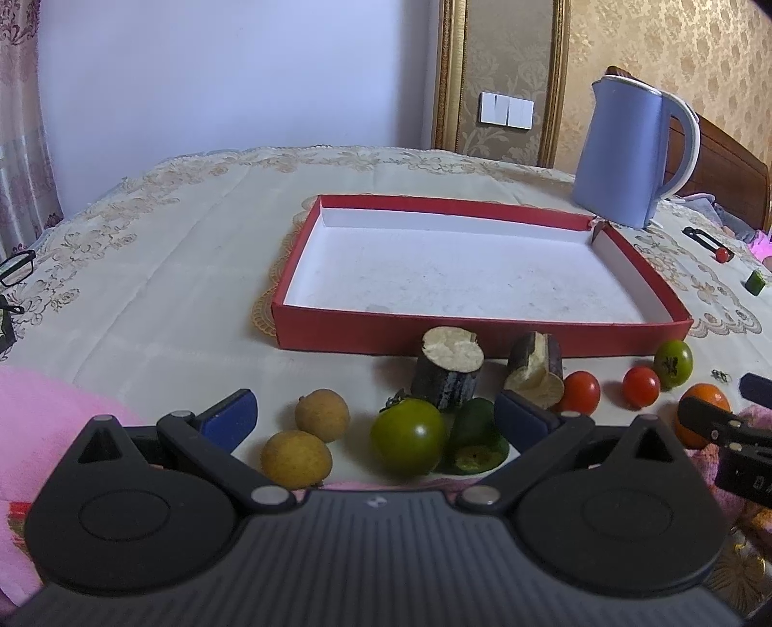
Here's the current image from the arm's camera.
Not the pixel distance, the real one: how far is the empty red tray at (483, 332) from the green tomato at (408, 437), in cm? A rough figure will do.
Answer:
~8 centimeters.
Tell me if the green tomato is wider than 1.4 centimeters.
Answer:
Yes.
For my depth test, please say which of the green tomato and the empty red tray is the farther object.
Answer:
The empty red tray.
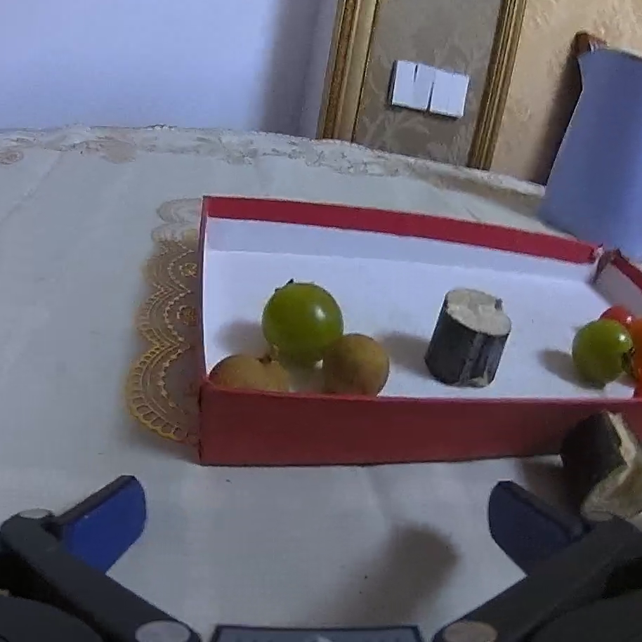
Not the pixel distance, the real one: how far is the blue kettle at (627, 152) from the green fruit at (302, 324), in cm? A rough figure will do.
Answer:
~47 centimeters.
Tell me if the dark cane stub is wider than 7 centimeters.
Answer:
No.
For my depth test, please say which of the green fruit and the red tray is the farther object.
Answer:
The green fruit.
